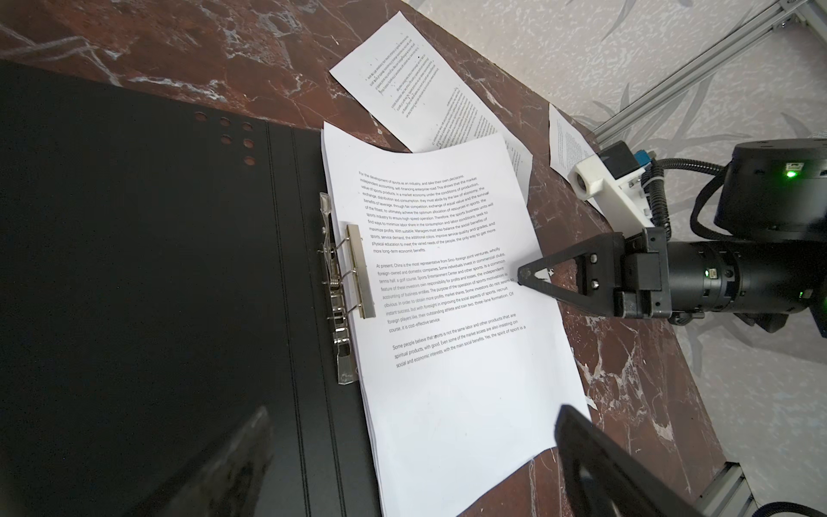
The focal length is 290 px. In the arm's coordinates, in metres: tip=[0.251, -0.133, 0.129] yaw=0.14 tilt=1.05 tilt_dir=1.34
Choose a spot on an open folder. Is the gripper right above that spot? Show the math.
Open folder: pixel (134, 269)
Where the gripper would land: (306, 421)
Offset right in the image ≈ -0.107 m
Offset up in the image ≈ 0.072 m
Image right, in the arm's axes = (cos(yaw), sin(yaw)) = (cos(0.14), sin(0.14)) = (0.990, 0.140)
Image up, in the arm's axes = (-sin(yaw), cos(yaw)) = (-0.140, 0.990)
Move = offset right * image right + offset up * image up = -0.107 * (0.990, 0.140) + 0.072 * (-0.140, 0.990) = (-0.116, 0.056) m
Target = tip + move = (0.251, -0.133) + (-0.116, 0.056) = (0.135, -0.077) m
Distance to move = sqrt((-0.116)^2 + 0.056^2) = 0.129 m
Lined up (within 0.02 m)? 0.129 >= 0.02, so no
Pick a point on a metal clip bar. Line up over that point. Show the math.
Metal clip bar: pixel (360, 271)
Where the gripper would land: (306, 421)
Offset right in the image ≈ 0.018 m
Offset up in the image ≈ 0.091 m
Image right, in the arm's axes = (cos(yaw), sin(yaw)) = (cos(0.14), sin(0.14)) = (0.990, 0.140)
Image up, in the arm's axes = (-sin(yaw), cos(yaw)) = (-0.140, 0.990)
Move = offset right * image right + offset up * image up = 0.018 * (0.990, 0.140) + 0.091 * (-0.140, 0.990) = (0.005, 0.093) m
Target = tip + move = (0.251, -0.133) + (0.005, 0.093) = (0.256, -0.040) m
Distance to move = sqrt(0.005^2 + 0.093^2) = 0.093 m
Lined up before moving (within 0.02 m)? 0.093 >= 0.02, so no
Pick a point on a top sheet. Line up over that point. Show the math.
Top sheet: pixel (447, 357)
Where the gripper would land: (306, 421)
Offset right in the image ≈ 0.114 m
Offset up in the image ≈ 0.045 m
Image right, in the arm's axes = (cos(yaw), sin(yaw)) = (cos(0.14), sin(0.14)) = (0.990, 0.140)
Image up, in the arm's axes = (-sin(yaw), cos(yaw)) = (-0.140, 0.990)
Move = offset right * image right + offset up * image up = 0.114 * (0.990, 0.140) + 0.045 * (-0.140, 0.990) = (0.107, 0.061) m
Target = tip + move = (0.251, -0.133) + (0.107, 0.061) = (0.358, -0.072) m
Distance to move = sqrt(0.107^2 + 0.061^2) = 0.123 m
Lined up before moving (within 0.02 m)? 0.123 >= 0.02, so no
